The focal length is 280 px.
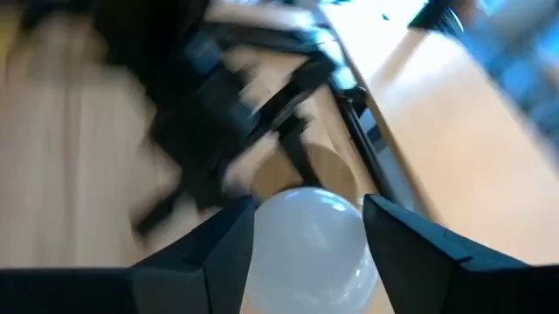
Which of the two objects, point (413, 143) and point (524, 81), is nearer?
point (413, 143)

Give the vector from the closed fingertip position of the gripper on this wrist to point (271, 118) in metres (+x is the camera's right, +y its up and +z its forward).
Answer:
(-0.020, 0.047, 0.090)

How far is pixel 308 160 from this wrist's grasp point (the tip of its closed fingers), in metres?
0.099

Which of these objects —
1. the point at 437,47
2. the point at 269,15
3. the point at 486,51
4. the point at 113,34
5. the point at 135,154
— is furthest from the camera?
the point at 486,51

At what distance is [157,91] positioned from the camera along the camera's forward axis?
18.3cm

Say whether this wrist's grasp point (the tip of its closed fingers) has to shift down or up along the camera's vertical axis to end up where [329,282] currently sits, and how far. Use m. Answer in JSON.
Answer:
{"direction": "down", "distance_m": 0.025}

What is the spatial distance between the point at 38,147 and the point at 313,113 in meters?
0.425

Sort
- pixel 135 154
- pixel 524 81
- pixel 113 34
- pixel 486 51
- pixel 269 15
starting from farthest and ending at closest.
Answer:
pixel 486 51
pixel 524 81
pixel 269 15
pixel 135 154
pixel 113 34

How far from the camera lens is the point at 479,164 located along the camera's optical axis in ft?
2.446

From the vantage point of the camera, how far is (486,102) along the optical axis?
99.2 cm

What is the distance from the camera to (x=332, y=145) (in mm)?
537

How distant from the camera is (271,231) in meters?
0.104

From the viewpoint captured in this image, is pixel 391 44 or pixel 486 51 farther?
pixel 486 51

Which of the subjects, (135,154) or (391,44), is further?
(391,44)

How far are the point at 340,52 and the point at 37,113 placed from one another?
68.0 cm

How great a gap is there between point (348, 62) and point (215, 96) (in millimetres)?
721

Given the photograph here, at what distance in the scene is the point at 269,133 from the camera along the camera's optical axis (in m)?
0.206

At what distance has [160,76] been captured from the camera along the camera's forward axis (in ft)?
0.594

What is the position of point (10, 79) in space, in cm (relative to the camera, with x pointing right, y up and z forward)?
(-35.6, 10.2, 36.5)

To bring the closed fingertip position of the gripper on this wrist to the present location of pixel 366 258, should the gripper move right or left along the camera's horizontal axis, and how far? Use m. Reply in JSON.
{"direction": "right", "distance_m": 0.019}

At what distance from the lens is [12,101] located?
35.1cm

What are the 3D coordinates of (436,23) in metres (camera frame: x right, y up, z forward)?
(0.631, 0.566, 1.173)

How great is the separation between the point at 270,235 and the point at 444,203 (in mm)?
610

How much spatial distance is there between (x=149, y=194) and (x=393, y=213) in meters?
0.341

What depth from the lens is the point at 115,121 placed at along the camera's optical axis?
15.39 inches

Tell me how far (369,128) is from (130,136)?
460mm

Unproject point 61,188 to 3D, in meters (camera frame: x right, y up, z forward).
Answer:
(-0.256, -0.035, 0.321)
